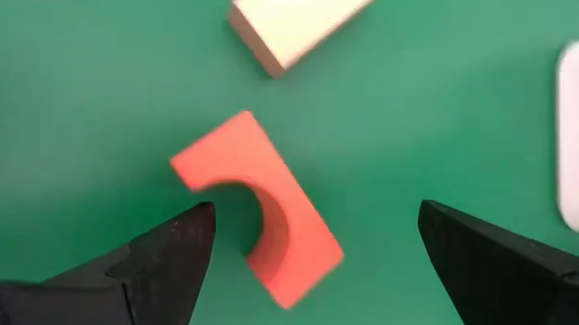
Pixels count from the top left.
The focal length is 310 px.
<question>What's the depth of the spot at pixel (203, 120) in this frame? Give it in centimetres.</question>
<answer>around 12.1 cm</answer>
<question>The spot at pixel (529, 109) and the spot at pixel (189, 19): which one is nearer to the camera?</question>
<answer>the spot at pixel (189, 19)</answer>
<question>closer one? the spot at pixel (365, 297) / the spot at pixel (101, 189)</question>
<answer>the spot at pixel (101, 189)</answer>
<question>depth from camera for the spot at pixel (183, 170)
Give it in centimetres.</question>
<answer>around 9.3 cm</answer>
<question>What's the camera's distance to the spot at pixel (302, 279)? Give it in centimetres.</question>
<answer>around 10.7 cm</answer>
